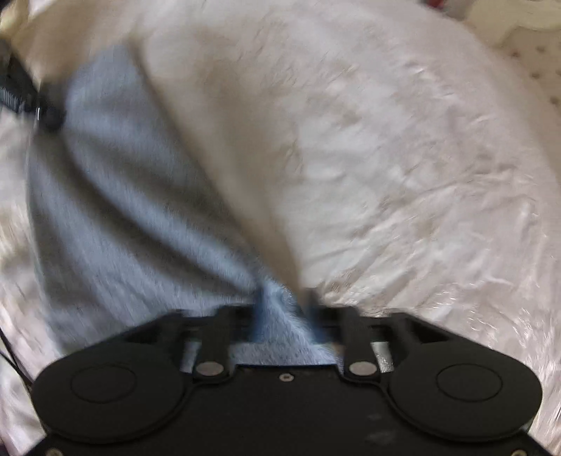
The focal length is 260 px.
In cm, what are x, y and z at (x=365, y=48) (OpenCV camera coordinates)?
(10.6, -25.7, 27.8)

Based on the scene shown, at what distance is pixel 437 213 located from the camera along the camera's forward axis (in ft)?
0.65

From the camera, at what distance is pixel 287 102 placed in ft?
0.65

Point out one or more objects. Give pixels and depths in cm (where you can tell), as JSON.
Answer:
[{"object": "pants", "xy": [116, 218], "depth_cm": 13.0}, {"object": "dotted white cloth", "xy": [540, 60]}, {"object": "bedspread", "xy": [386, 158], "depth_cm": 20.4}, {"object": "dark cable", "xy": [11, 354]}]

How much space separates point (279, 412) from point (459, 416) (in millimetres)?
38

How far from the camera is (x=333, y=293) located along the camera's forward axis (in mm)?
152

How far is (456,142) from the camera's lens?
25.0 centimetres

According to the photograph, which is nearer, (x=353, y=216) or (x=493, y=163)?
(x=353, y=216)

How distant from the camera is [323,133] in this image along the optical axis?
19.5 centimetres

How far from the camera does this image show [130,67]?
0.574 feet

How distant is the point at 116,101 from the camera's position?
0.529ft

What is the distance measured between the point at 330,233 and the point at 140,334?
0.13m

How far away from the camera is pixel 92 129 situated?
138mm

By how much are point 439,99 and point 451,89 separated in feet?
0.26

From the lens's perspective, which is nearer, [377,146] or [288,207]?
[288,207]

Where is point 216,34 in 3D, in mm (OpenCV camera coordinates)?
(-79, -226, 219)

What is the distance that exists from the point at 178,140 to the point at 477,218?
0.28m

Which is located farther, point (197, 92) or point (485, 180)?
point (485, 180)
